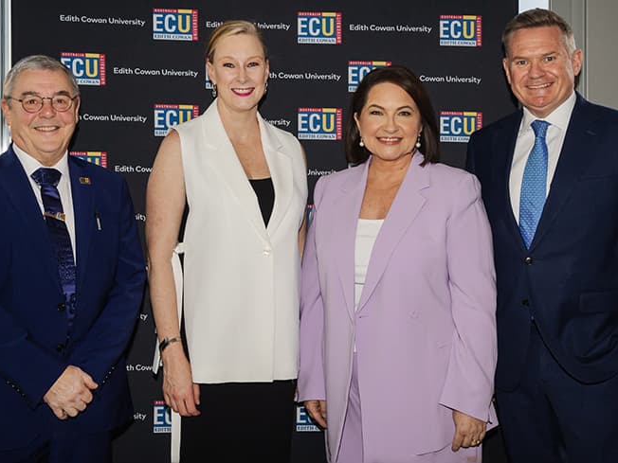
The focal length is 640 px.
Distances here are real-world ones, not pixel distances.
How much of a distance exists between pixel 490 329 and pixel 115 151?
2.26m

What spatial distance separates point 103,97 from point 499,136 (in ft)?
6.97

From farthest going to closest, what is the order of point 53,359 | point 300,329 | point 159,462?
point 159,462
point 300,329
point 53,359

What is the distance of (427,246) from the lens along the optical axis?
233 centimetres

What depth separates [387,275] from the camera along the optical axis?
233cm

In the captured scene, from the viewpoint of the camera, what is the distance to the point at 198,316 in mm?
2463

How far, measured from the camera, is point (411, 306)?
2324mm

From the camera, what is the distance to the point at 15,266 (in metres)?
2.22

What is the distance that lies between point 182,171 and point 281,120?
4.09 ft

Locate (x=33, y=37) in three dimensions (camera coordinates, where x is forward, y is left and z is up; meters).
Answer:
(3.50, 1.51, 1.06)

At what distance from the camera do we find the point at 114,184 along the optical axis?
99.0 inches

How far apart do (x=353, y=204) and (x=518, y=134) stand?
2.64 feet

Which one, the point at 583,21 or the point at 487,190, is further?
the point at 583,21

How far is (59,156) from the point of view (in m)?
2.41

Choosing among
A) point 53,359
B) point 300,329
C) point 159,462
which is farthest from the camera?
point 159,462

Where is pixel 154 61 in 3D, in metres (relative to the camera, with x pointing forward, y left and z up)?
(3.55, 0.85, 0.95)

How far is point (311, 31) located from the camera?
3608 millimetres

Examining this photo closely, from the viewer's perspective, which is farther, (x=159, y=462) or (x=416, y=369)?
(x=159, y=462)

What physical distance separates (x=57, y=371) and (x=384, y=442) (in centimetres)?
119

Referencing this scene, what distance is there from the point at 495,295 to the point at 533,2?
2268 mm

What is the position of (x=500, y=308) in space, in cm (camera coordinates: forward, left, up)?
(257, -77, -31)

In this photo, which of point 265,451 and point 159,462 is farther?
point 159,462

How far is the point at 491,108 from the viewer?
3.69 m
